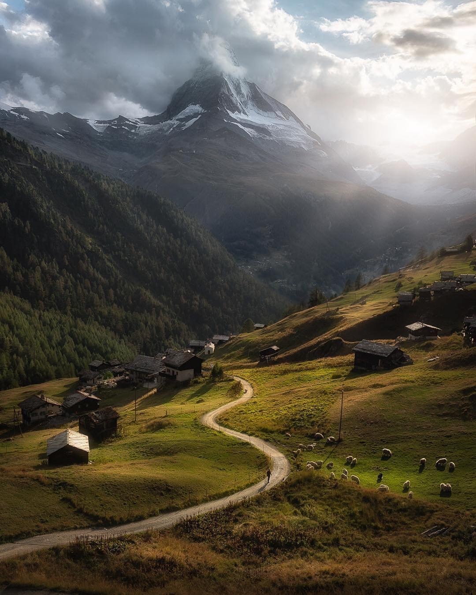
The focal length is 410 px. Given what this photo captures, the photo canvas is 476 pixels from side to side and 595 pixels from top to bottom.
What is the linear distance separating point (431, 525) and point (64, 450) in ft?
126

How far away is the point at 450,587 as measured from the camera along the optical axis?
909 inches

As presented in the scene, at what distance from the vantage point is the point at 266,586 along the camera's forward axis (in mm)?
25016

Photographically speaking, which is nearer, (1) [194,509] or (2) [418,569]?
(2) [418,569]

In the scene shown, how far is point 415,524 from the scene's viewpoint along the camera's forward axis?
30438 millimetres

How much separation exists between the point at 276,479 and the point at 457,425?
21001 millimetres

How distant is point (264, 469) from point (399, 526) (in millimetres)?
15581

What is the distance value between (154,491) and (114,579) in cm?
1104

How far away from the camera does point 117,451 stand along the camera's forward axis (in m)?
52.5

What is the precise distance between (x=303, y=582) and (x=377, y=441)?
24.0m

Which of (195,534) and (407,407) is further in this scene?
(407,407)

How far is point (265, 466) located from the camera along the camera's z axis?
43.8 metres

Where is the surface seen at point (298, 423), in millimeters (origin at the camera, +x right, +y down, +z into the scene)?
(7982, 16695, 54750)

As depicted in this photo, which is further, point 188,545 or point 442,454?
point 442,454

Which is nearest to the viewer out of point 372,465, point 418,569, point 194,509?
point 418,569

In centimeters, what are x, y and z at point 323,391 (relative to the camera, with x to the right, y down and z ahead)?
(1373, 1508, 6644)

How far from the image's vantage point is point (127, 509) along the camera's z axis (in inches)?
1355

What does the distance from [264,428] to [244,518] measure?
21899 mm

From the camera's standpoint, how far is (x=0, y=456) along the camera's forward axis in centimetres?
5653

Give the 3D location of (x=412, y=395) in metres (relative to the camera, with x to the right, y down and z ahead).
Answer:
(23.32, 13.03, 55.06)

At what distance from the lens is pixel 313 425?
2100 inches

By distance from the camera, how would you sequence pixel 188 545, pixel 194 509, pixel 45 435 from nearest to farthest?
pixel 188 545 < pixel 194 509 < pixel 45 435

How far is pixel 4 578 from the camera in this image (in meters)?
26.0
